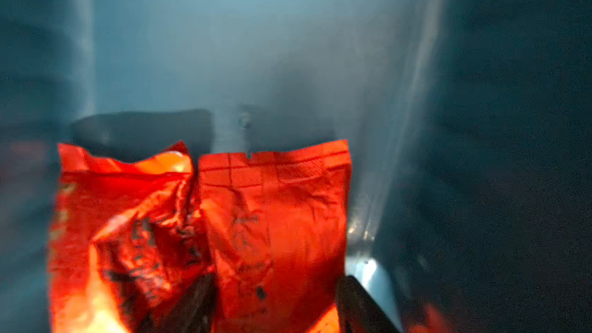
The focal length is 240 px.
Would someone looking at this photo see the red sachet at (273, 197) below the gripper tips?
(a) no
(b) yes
(a) no
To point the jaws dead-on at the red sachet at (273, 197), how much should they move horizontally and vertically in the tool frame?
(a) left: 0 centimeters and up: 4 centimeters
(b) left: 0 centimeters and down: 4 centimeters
(a) left: 0 centimeters and up: 4 centimeters
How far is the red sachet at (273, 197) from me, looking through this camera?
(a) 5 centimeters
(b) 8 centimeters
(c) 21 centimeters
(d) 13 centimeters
(b) 8 centimeters
